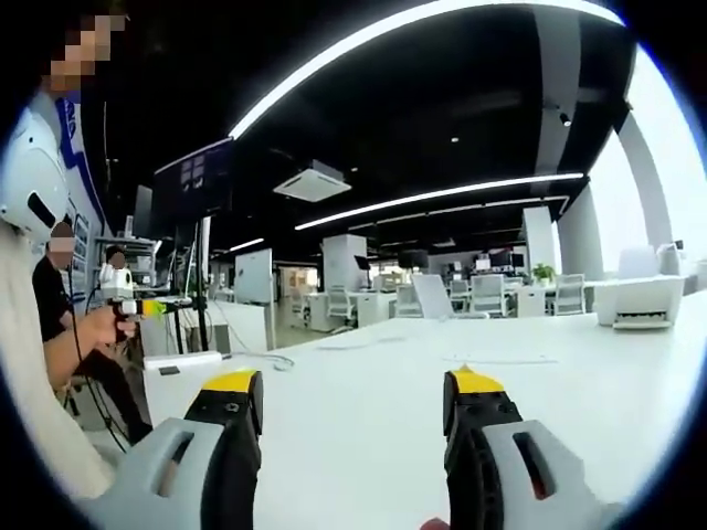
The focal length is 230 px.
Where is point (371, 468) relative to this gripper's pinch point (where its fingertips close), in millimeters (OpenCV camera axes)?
(9, 155, 49)

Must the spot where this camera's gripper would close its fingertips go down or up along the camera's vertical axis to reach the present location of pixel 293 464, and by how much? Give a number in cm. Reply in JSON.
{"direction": "down", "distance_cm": 15.9}

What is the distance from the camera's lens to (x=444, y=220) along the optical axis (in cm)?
505.4

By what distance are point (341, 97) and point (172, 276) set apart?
2249mm

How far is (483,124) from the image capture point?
84.80 inches

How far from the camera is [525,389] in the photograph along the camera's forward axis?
27.6 cm

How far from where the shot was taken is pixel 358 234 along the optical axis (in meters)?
5.16

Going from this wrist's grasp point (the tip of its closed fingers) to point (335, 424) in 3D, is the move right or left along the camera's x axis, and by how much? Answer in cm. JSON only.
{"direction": "left", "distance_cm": 3.6}

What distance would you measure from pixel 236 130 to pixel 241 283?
183.5cm

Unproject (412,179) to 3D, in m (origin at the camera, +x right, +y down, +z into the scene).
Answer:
(1.059, -1.585, 3.816)

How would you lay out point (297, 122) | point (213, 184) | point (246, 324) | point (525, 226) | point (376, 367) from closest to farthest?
point (376, 367) < point (213, 184) < point (246, 324) < point (297, 122) < point (525, 226)

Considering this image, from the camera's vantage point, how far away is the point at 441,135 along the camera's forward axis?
2538 millimetres

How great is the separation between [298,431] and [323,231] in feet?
16.17

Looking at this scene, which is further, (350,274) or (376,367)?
(350,274)

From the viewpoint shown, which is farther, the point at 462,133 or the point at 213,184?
the point at 462,133

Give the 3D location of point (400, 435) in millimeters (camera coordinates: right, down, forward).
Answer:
(61, 213, 237)

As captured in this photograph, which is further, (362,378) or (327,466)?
(362,378)

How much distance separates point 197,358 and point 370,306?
3.41 meters

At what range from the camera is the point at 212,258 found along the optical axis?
4575 mm

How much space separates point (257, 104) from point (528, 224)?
18.451 feet

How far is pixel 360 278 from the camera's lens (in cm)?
478.3

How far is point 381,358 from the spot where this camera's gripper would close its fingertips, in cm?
48.0

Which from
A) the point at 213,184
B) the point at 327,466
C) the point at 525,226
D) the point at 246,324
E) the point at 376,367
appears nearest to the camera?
the point at 327,466

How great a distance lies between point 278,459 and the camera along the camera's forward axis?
0.611ft

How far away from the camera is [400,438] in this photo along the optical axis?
0.23 m

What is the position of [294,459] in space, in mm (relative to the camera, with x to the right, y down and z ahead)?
(-65, 215, 190)

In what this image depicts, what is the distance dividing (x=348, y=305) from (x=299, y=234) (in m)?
2.00
